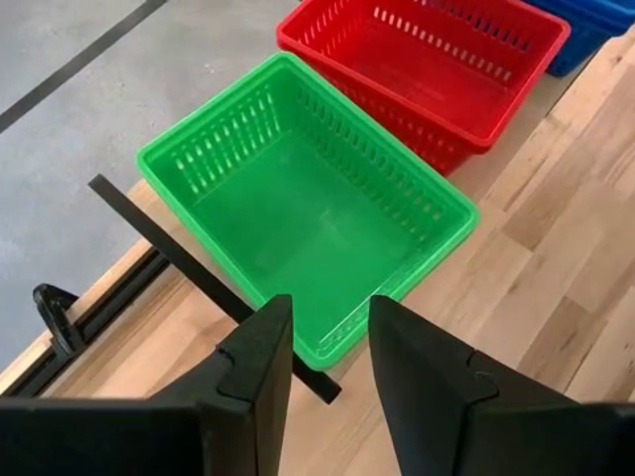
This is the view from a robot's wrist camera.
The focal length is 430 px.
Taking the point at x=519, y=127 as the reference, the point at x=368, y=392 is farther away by 6.8 cm.
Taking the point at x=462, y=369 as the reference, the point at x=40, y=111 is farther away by 151.5 cm.
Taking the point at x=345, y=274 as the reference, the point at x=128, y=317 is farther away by 14.4 cm.
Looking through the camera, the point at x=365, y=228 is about 28.3 cm away.
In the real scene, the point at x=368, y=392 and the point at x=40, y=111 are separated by 174.2 cm, point to point.
